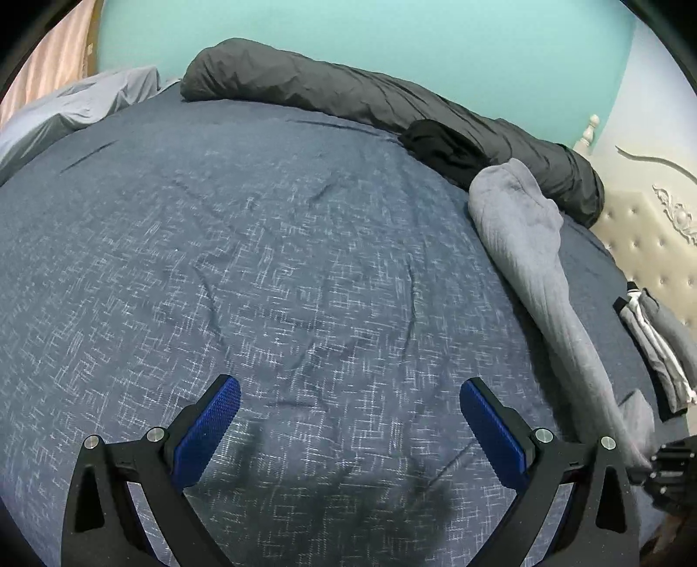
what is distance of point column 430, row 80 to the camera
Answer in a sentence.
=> In this image, the depth of point column 430, row 80 is roughly 80.2cm.
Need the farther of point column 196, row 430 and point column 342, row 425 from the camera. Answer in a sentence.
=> Between point column 196, row 430 and point column 342, row 425, the greater distance from the camera belongs to point column 342, row 425.
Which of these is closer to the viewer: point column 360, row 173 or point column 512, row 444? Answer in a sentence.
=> Comparing how far point column 360, row 173 and point column 512, row 444 are from the camera, the nearer is point column 512, row 444.
